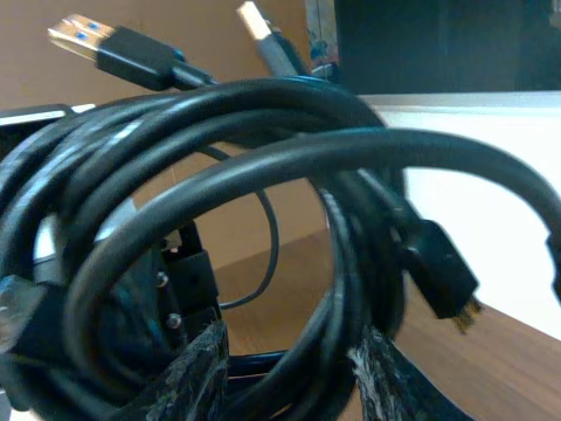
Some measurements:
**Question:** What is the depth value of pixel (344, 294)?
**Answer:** 4.2 in

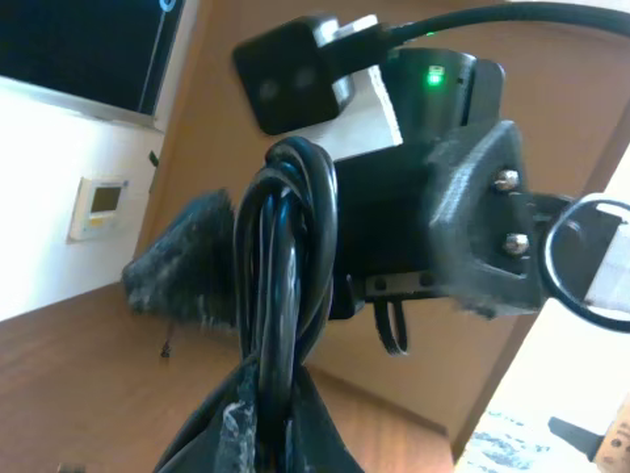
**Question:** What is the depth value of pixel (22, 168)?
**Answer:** 24.4 in

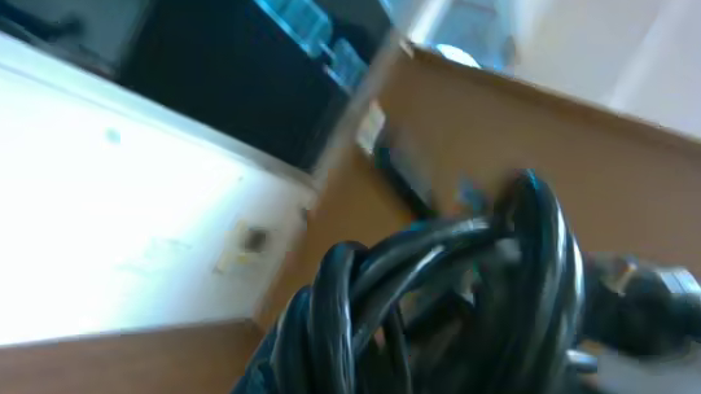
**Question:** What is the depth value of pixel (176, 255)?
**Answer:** 29.5 in

